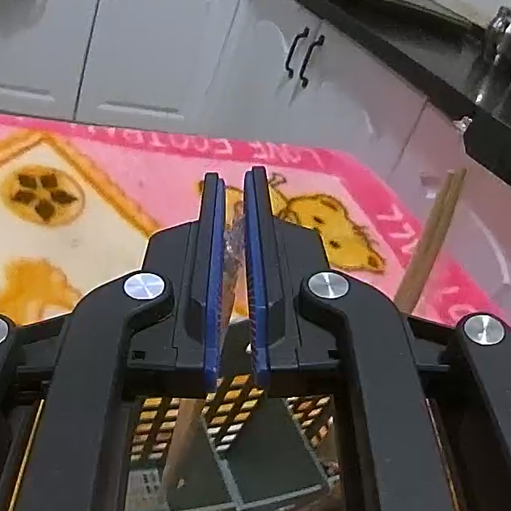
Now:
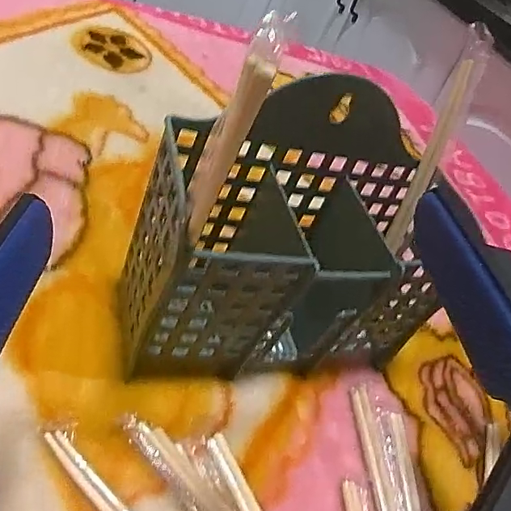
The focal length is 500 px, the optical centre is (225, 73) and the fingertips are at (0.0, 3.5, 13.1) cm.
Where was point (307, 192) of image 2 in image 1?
[225, 422]
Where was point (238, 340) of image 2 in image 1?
out of view
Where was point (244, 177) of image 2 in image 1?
[163, 416]
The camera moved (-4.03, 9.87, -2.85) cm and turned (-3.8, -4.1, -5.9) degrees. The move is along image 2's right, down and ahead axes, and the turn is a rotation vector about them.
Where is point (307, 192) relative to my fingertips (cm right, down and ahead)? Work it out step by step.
Same point in image 1: (225, 422)
Lens distortion: too large to triangulate
Depth ≈ 27.2 cm
Right of the camera ≈ 4.6 cm
Down from the camera ≈ 6.6 cm
Offset = (right, down, depth) - fingertips = (4.6, 6.6, 27.2) - (0.0, 3.5, 13.1) = (4.6, 3.1, 14.1) cm
Would the fingertips close on that exact spot? no
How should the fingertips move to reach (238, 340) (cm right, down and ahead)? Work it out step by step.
Same point in image 1: out of view, so can't triangulate
Depth ≈ 22.2 cm
Right of the camera ≈ 0.6 cm
Down from the camera ≈ 13.2 cm
Offset = (right, down, depth) - fingertips = (0.6, 13.2, 22.2) - (0.0, 3.5, 13.1) = (0.6, 9.7, 9.1) cm
Would the fingertips close on that exact spot? no
